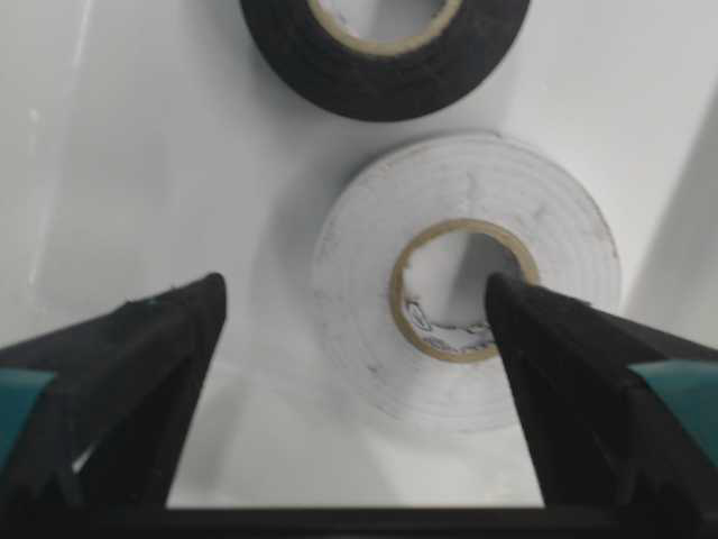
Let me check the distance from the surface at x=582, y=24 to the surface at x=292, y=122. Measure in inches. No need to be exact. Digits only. 3
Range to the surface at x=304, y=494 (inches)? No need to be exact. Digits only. 8
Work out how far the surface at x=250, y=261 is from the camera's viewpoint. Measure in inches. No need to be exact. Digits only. 8
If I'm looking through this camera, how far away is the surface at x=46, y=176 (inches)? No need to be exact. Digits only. 8
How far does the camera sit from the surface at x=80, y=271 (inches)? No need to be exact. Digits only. 8
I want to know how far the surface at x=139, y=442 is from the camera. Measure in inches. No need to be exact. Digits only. 5
